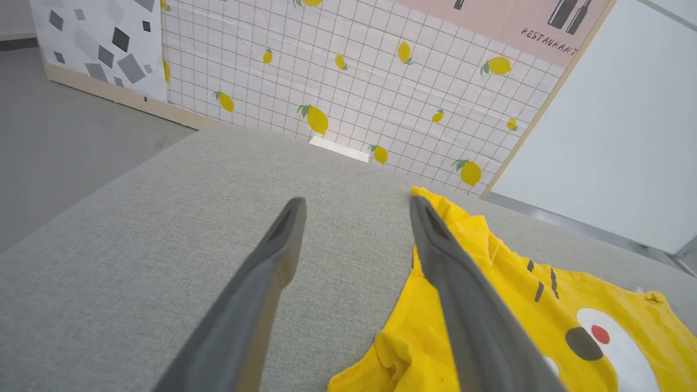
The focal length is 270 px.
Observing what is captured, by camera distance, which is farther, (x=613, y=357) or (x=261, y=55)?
(x=261, y=55)

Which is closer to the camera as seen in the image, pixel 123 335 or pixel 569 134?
pixel 123 335

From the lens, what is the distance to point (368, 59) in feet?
2.636

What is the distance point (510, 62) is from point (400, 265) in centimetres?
77.6

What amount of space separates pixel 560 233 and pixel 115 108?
141.0 cm

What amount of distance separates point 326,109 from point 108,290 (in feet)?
2.619

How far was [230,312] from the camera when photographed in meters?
0.063

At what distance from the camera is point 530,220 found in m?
0.461

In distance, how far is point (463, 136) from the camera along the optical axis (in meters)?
0.892

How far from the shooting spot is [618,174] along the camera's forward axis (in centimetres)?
104.8

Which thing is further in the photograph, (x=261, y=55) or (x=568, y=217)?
(x=568, y=217)

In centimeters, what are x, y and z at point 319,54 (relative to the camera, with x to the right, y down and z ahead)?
(-8.6, -40.7, 81.2)

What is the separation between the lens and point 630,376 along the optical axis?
23.9cm

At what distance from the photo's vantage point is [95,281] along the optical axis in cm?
19.5

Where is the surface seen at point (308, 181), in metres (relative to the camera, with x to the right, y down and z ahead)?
(-0.052, -0.007, 0.357)

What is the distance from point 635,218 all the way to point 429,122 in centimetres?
112.8

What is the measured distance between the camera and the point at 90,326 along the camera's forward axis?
6.74 inches

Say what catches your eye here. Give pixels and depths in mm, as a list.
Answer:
- garment [546, 319]: 265 mm
- lemon-patterned tiled wall [353, 81]: 843 mm
